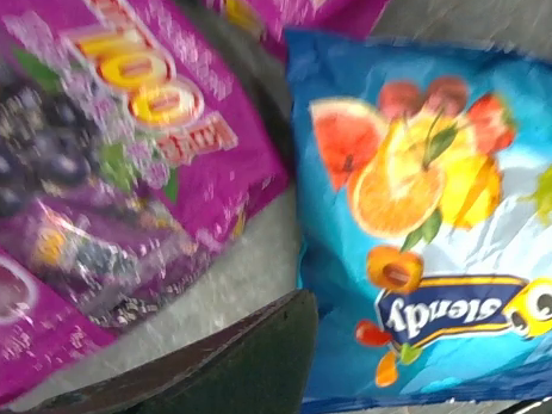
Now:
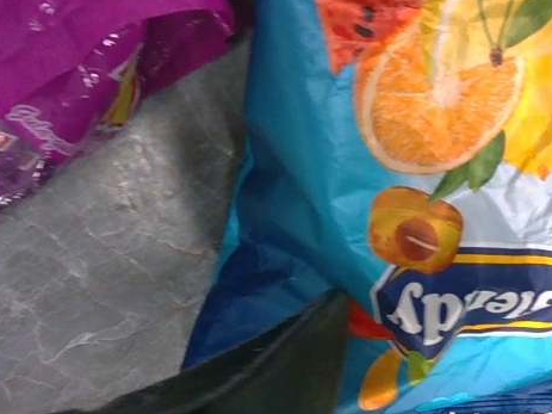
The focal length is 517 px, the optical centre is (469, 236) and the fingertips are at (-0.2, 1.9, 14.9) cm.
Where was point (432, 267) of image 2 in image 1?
[407, 290]
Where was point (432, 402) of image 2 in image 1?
[431, 385]
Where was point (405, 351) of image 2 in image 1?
[399, 345]
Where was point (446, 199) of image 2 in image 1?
[411, 249]
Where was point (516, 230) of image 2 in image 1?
[460, 263]
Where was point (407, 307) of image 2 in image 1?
[396, 314]
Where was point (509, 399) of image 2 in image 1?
[495, 388]
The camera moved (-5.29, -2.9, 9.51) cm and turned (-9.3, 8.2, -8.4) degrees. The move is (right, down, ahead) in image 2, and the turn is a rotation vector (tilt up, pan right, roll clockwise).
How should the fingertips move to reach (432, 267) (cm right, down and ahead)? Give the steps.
Match in image 1: (407, 290)
Lens distortion: small
With the camera's turn undone = (407, 290) rotated by (9.3, -8.2, 8.4) degrees = (329, 191)
Disparity in x = 329 - 432 = -103 px
Pixels from centre = 329 - 469 = -140 px
Depth = (focal length * move right - pixels from centre * move ahead) / disparity = (517 * (-5.29) - (-140) * 9.51) / (-103) = (-2734.93 - (-1331.4)) / (-103) = -1403.53 / (-103) = 13.6 cm
Right of the camera = (x - centre x) * depth / focal length = (432 - 469) * 13.6 / 517 = -1.0 cm
Down from the camera = (y - centre y) * depth / focal length = (267 - 236) * 13.6 / 517 = 0.8 cm
From the fingertips = (right, down, depth) - fingertips = (-1.0, 0.8, 13.6) - (-0.2, 1.9, 14.9) = (-0.8, -1.1, -1.3) cm
Between the fingers? maybe
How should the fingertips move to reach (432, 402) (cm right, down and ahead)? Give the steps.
Match in image 1: (431, 385)
Lens distortion: small
With the camera's turn undone = (431, 385) rotated by (9.3, -8.2, 8.4) degrees = (343, 288)
Disparity in y = 288 - 402 = -114 px
Pixels from centre = 288 - 236 = 52 px
Depth = (focal length * move down - pixels from centre * move ahead) / disparity = (517 * (-2.9) - 52 * 9.51) / (-114) = (-1499.3 - 494.52) / (-114) = -1993.82 / (-114) = 17.5 cm
Right of the camera = (x - centre x) * depth / focal length = (432 - 469) * 17.5 / 517 = -1.3 cm
Down from the camera = (y - centre y) * depth / focal length = (402 - 236) * 17.5 / 517 = 5.6 cm
From the fingertips = (right, down, depth) - fingertips = (-1.3, 5.6, 17.5) - (-0.2, 1.9, 14.9) = (-1.1, 3.7, 2.6) cm
Between the fingers? no
